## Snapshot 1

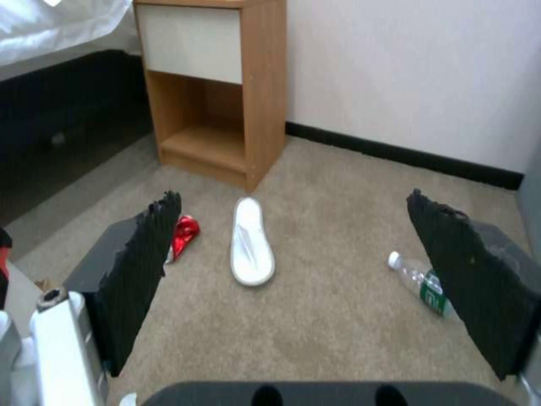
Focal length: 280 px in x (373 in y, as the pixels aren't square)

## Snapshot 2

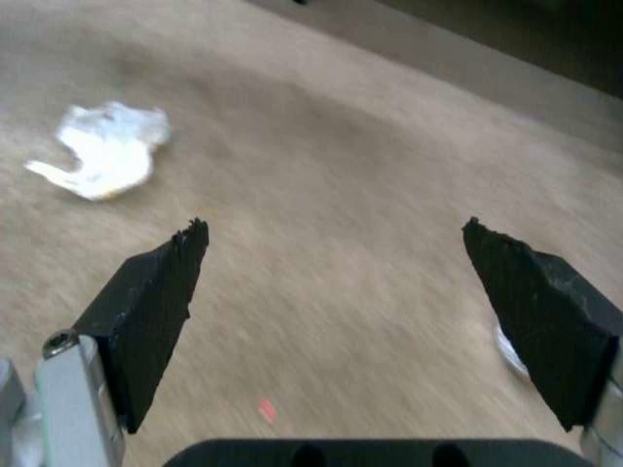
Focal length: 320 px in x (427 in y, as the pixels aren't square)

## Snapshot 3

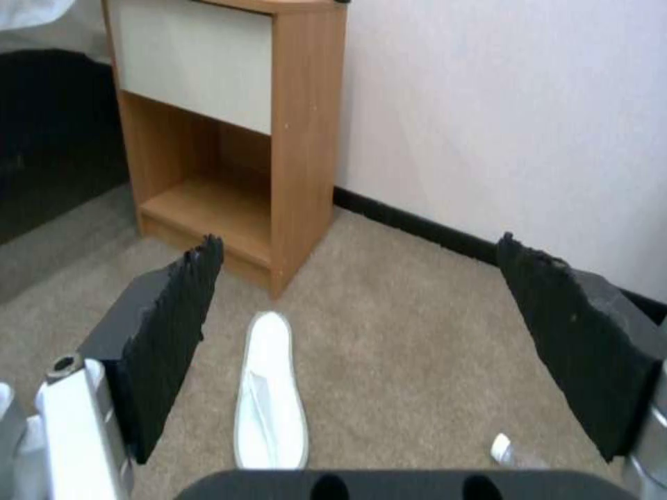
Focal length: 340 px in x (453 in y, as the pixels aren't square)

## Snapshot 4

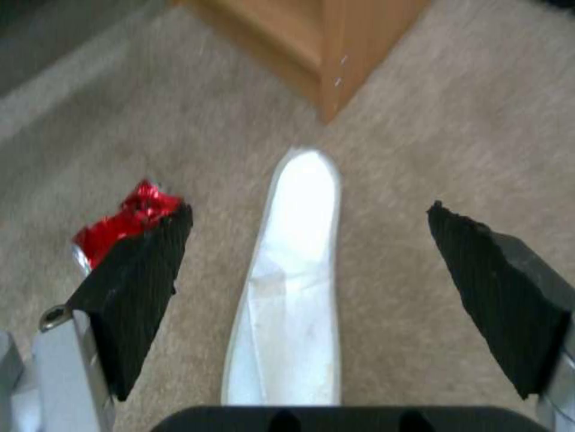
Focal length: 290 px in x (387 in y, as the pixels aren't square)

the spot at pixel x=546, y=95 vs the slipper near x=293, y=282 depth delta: 12.1 centimetres
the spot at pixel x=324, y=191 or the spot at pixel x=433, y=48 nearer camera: the spot at pixel x=324, y=191
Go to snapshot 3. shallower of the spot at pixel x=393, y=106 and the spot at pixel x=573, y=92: the spot at pixel x=573, y=92
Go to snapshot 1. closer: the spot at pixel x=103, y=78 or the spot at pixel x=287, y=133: the spot at pixel x=103, y=78
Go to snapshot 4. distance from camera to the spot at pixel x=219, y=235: 34.8 centimetres
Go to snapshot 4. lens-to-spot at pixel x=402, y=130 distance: 39.5 centimetres
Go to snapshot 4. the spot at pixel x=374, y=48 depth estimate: 41.5 centimetres
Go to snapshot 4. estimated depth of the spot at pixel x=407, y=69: 44.3 centimetres
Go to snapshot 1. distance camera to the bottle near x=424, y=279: 60.2 centimetres
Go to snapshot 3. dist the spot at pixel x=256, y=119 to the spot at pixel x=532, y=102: 61.1 centimetres
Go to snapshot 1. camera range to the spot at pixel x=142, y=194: 92.0 centimetres
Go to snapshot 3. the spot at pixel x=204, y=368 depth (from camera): 59.3 centimetres
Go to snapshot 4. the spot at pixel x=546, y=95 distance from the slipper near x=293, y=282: 40.9 centimetres
